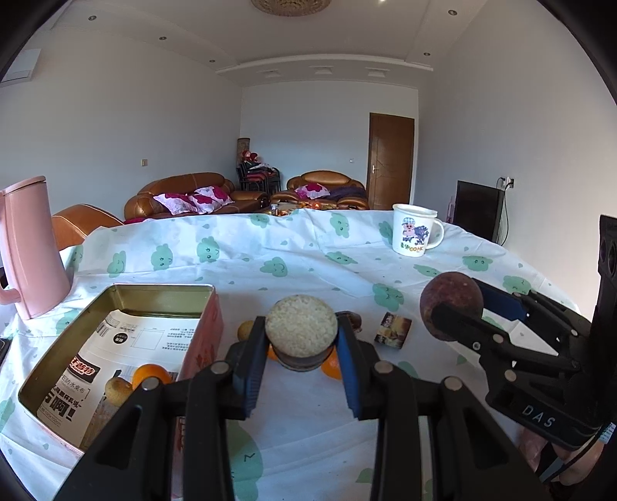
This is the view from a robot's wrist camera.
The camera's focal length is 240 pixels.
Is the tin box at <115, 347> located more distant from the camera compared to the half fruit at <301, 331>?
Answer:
yes
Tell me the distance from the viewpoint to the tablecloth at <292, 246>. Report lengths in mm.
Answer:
466
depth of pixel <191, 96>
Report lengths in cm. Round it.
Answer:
268
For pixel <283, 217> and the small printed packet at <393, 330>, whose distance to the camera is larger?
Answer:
pixel <283, 217>
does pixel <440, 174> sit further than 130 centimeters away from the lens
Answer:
yes
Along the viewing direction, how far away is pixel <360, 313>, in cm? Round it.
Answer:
27
